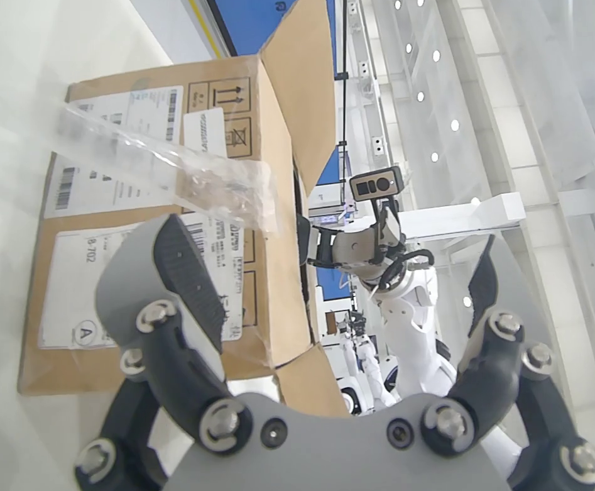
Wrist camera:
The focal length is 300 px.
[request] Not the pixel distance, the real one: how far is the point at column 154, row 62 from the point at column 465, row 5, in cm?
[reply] I'd say 824.9 centimetres.
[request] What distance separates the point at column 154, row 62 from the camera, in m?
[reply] 0.390 metres, roughly.
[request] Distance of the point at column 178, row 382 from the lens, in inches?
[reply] 2.9 inches or so.
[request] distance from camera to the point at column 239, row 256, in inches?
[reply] Roughly 8.2 inches.
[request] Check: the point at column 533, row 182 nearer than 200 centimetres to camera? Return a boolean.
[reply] false
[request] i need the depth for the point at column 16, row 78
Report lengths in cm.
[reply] Roughly 21.3 centimetres.
